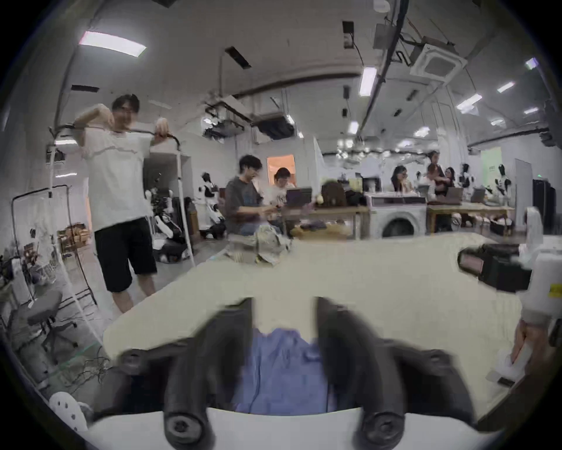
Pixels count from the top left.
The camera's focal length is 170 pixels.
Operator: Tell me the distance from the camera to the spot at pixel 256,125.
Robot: Approx. 4.80 m
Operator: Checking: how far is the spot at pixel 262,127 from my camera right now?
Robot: Approx. 4.91 m
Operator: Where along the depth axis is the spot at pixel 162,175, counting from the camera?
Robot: Approx. 4.41 m
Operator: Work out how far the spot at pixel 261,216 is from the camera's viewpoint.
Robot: Approx. 1.61 m
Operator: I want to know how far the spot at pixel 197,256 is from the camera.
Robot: Approx. 2.60 m
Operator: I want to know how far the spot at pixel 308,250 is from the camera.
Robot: Approx. 0.97 m
